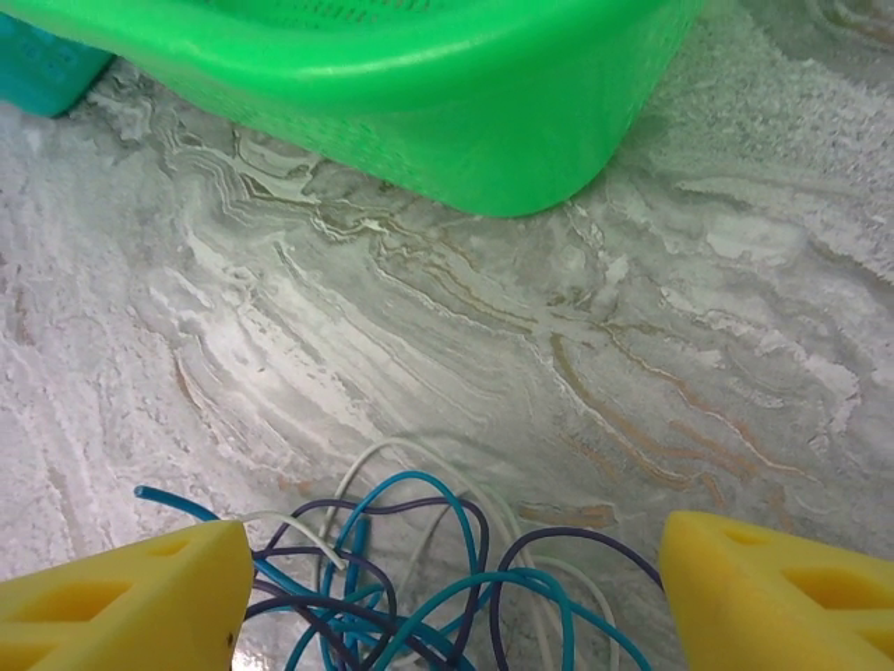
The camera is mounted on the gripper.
The off-center distance of the green basket at pixel (495, 139) from the gripper centerline is 0.9 centimeters to the right.
The off-center distance of the teal basket at pixel (48, 70) from the gripper centerline is 18.9 centimeters to the left.
The fingertips would draw even with the green basket at pixel (495, 139) after a forward move of 5.6 centimeters.
